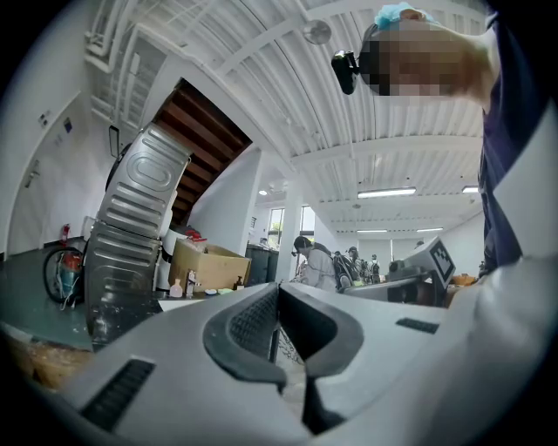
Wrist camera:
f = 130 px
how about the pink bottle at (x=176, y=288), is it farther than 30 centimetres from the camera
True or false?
true

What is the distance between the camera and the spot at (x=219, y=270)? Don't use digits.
ninety-four centimetres

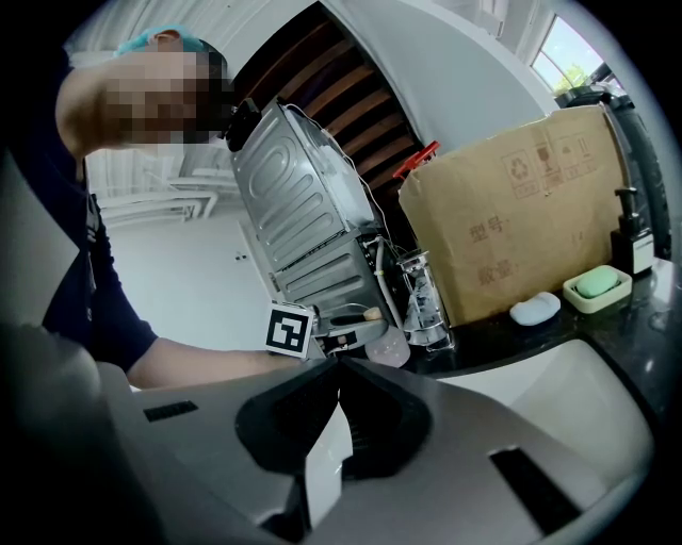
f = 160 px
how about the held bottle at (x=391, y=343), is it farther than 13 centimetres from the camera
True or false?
true

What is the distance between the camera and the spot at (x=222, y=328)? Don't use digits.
one hundred fifty-six centimetres

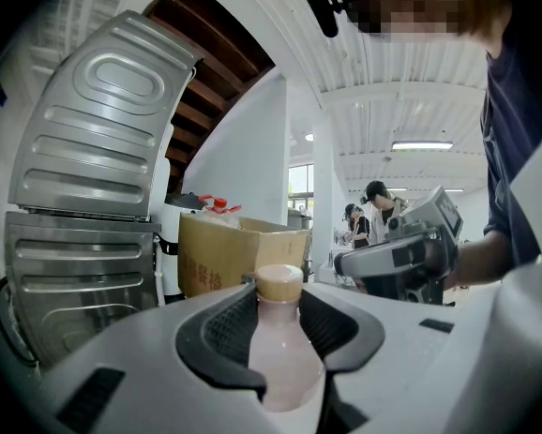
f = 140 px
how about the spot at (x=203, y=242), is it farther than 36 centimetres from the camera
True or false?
true

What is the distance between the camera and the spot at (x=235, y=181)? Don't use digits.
one hundred thirty-four centimetres

